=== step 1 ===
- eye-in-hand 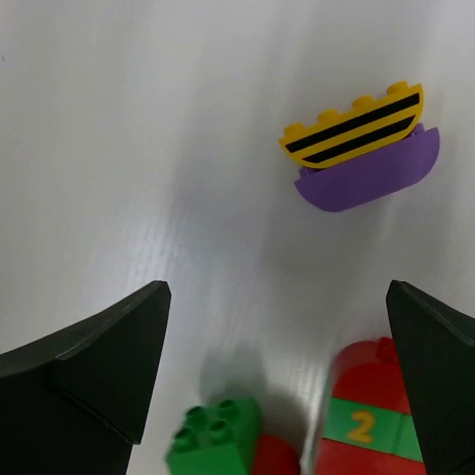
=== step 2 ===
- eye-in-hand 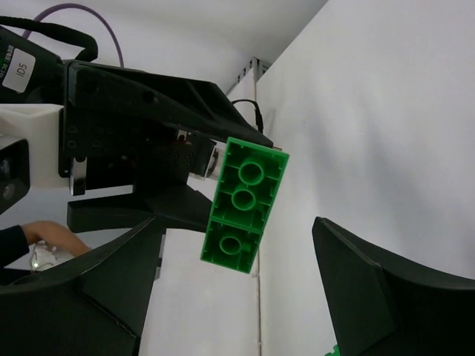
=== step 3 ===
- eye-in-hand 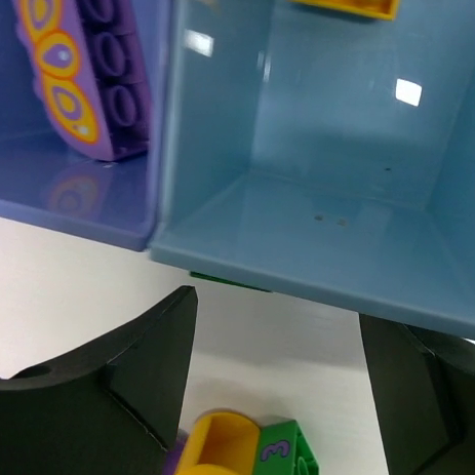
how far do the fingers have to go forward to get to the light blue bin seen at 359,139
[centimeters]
Approximately 3.7 cm.

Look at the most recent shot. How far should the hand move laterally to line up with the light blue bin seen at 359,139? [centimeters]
3.0 cm to the right.

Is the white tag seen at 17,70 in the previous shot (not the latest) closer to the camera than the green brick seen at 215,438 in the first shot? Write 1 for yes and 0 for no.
0

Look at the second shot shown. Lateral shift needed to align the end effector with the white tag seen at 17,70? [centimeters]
15.6 cm to the left.

